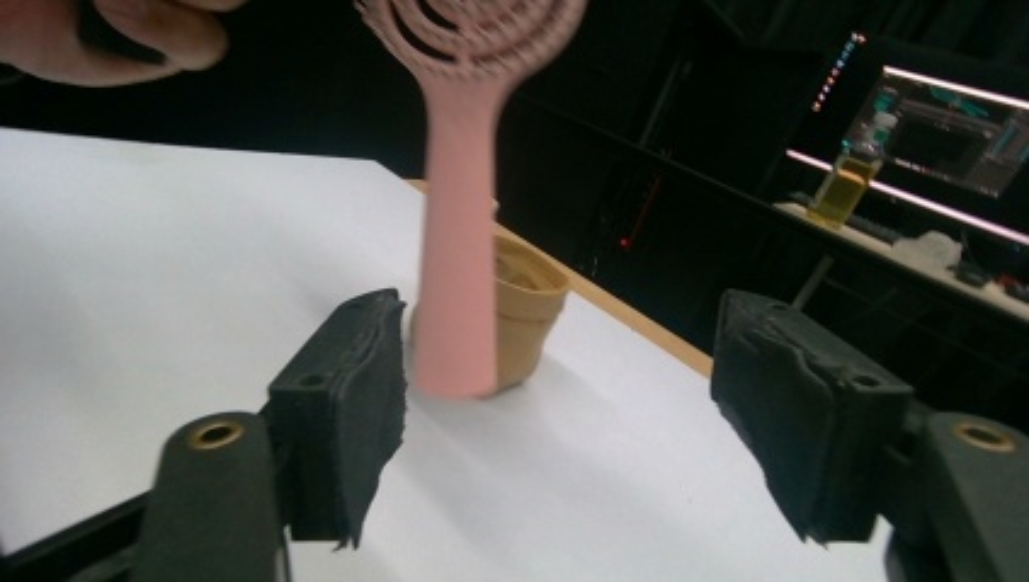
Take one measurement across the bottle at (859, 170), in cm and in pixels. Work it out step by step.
Real size ≈ 8.0 cm
Edges: (838, 159), (872, 178)
Size in pixels = √((872 - 838)² + (178 - 159)²) = 39 px
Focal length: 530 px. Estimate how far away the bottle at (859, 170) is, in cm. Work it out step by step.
Depth = focal length · real size / size in pixels = 530 · 8.0 / 39 = 108.7 cm
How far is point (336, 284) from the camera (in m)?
0.37
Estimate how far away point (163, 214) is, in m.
0.37
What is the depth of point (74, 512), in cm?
18.0
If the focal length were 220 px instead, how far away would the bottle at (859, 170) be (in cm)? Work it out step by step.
Depth = focal length · real size / size in pixels = 220 · 8.0 / 39 = 45.1 cm
